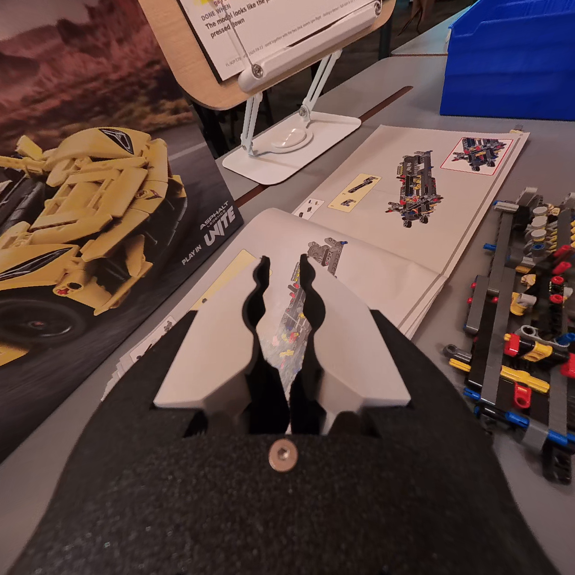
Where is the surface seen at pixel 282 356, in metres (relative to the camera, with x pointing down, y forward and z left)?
(0.059, 0.205, 0.004)

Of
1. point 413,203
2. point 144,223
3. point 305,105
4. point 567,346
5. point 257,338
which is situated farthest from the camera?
point 305,105

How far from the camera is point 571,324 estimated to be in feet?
0.559

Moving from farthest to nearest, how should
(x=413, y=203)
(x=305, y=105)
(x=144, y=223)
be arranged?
(x=305, y=105)
(x=413, y=203)
(x=144, y=223)

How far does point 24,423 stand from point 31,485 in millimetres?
49

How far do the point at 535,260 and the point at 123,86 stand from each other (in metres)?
0.345

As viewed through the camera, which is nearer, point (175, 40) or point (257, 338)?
point (257, 338)

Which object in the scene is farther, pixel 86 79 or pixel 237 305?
pixel 86 79

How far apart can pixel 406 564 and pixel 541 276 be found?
223 millimetres

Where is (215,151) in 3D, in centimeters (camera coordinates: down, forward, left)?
(-107.2, 189.5, 56.8)

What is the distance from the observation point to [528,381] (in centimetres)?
15.2

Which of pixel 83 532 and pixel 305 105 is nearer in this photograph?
pixel 83 532

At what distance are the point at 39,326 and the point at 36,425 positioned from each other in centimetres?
10.0

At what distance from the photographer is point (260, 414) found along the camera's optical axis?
0.181 metres

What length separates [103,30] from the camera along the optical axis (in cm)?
16.6

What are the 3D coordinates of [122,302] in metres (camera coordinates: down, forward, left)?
(0.015, 0.239, 0.163)

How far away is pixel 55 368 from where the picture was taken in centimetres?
21.3

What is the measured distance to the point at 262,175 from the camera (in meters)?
0.389

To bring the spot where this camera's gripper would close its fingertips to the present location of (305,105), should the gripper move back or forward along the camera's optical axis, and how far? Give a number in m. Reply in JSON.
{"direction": "forward", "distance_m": 0.292}

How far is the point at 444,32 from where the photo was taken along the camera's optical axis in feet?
1.985

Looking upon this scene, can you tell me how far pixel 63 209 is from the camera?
7.11 inches

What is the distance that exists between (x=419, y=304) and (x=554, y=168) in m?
0.246

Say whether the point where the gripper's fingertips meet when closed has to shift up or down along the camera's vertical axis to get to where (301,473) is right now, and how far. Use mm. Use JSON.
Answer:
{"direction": "down", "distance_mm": 51}

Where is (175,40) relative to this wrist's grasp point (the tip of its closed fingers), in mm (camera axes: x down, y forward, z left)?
(-221, 77, 106)

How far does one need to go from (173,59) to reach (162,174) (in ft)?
0.375

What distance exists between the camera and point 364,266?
0.739 feet

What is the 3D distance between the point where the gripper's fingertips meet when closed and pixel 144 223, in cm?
16.2
